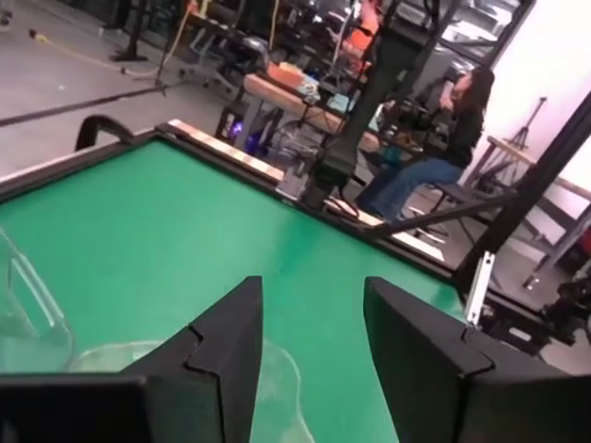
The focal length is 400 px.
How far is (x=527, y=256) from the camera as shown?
3.977 m

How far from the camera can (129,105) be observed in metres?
3.206

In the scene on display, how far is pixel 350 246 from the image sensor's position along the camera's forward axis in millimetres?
809

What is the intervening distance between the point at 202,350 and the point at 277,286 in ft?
1.719

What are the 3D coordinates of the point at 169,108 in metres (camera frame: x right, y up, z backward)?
(-1.140, 1.015, -3.546)

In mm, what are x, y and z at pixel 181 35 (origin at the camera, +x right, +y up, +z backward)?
(-1268, 2073, -4370)

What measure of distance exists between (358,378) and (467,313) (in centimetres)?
38.6

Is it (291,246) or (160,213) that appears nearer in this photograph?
(160,213)

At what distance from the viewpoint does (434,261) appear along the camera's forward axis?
900 mm

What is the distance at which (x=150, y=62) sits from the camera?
4484mm

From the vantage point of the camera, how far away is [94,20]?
4.983 m

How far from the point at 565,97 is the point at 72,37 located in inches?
213.07

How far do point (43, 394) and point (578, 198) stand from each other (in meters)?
4.591

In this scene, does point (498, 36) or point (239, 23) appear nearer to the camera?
point (239, 23)

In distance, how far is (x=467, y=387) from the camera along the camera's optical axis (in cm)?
6.0

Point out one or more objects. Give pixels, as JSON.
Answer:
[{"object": "person", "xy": [458, 123]}]

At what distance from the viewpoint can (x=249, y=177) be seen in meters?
0.851

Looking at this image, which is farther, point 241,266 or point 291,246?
point 291,246
